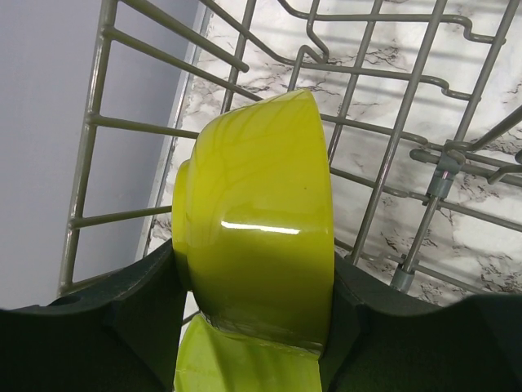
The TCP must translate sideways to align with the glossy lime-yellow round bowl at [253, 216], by 0.4 centimetres right.
